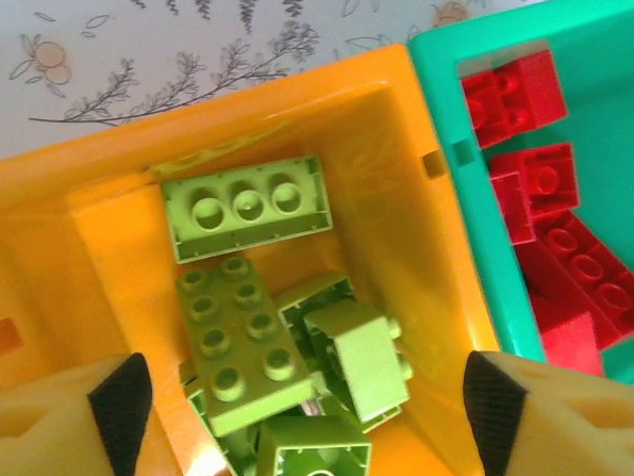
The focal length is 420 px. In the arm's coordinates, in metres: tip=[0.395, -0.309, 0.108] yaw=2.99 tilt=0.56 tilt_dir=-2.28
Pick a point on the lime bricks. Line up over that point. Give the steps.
Lime bricks: at (240, 332)
Where the gripper would land: (262, 329)
Offset right in the picture ≈ -0.006 m
Offset up in the picture ≈ -0.002 m
Picture right, in the arm's axes = (cos(yaw), sin(yaw)) = (cos(2.99), sin(2.99)) = (-0.989, 0.151)
Picture up, in the arm's axes = (-sin(yaw), cos(yaw)) = (-0.151, -0.989)
Move = offset right × picture right + offset up × picture up = -0.006 × (-0.989, 0.151) + (-0.002) × (-0.151, -0.989) = (0.006, 0.001) m
New position = tip + move = (0.395, -0.309) + (0.006, 0.001) = (0.401, -0.308) m
Distance to move = √(0.006² + 0.001²) = 0.006 m
Lined up to begin with (within 0.02 m)? 0.006 < 0.02, so yes
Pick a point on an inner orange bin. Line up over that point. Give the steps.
Inner orange bin: at (400, 178)
Where the gripper would land: (262, 329)
Offset right in the picture ≈ 0.035 m
Offset up in the picture ≈ 0.047 m
Picture right, in the arm's axes = (cos(yaw), sin(yaw)) = (cos(2.99), sin(2.99)) = (-0.989, 0.151)
Picture up, in the arm's axes = (-sin(yaw), cos(yaw)) = (-0.151, -0.989)
Move = offset right × picture right + offset up × picture up = 0.035 × (-0.989, 0.151) + 0.047 × (-0.151, -0.989) = (-0.042, -0.041) m
New position = tip + move = (0.395, -0.309) + (-0.042, -0.041) = (0.353, -0.350) m
Distance to move = √((-0.042)² + (-0.041)²) = 0.059 m
Lined up to begin with (within 0.02 m)? 0.059 ≥ 0.02, so no
